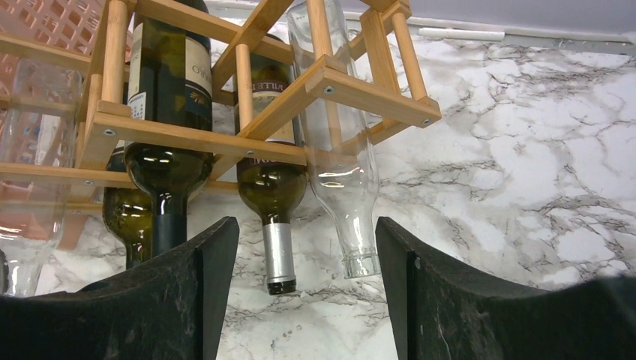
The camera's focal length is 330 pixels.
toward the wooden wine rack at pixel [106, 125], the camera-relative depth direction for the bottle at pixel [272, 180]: closer
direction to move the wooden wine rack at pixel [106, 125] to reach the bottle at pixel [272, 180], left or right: right
